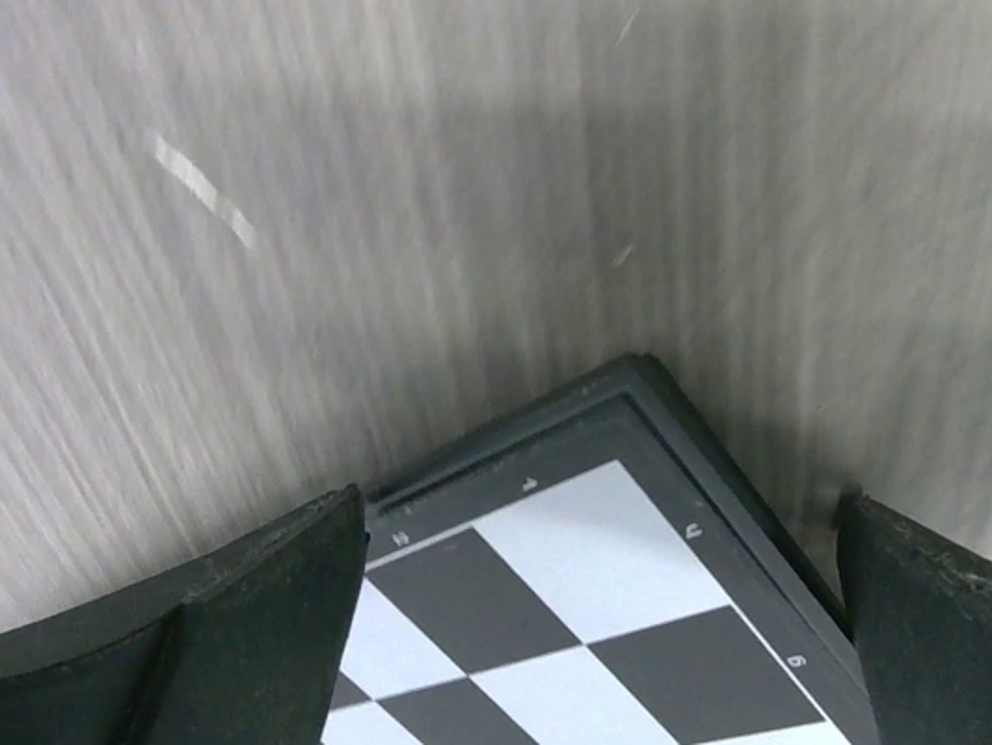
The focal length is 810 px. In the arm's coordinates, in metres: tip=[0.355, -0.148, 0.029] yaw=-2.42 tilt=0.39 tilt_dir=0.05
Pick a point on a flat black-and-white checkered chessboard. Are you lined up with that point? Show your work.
Flat black-and-white checkered chessboard: at (607, 691)
Going straight down, the gripper lands at: (601, 508)
Offset right in the image ≈ 0.001 m
Offset up in the image ≈ -0.056 m
Image right, in the arm's axes = (cos(yaw), sin(yaw)) = (cos(-2.42), sin(-2.42)) = (-0.751, -0.661)
Image up, in the arm's axes = (-sin(yaw), cos(yaw)) = (0.661, -0.751)
Move = offset right × image right + offset up × image up = 0.001 × (-0.751, -0.661) + (-0.056) × (0.661, -0.751) = (-0.038, 0.041) m
Goal = tip + move = (0.355, -0.148) + (-0.038, 0.041) = (0.317, -0.107) m
Length of the move = √((-0.038)² + 0.041²) = 0.056 m
Lined up (within 0.02 m)? 0.056 ≥ 0.02, so no
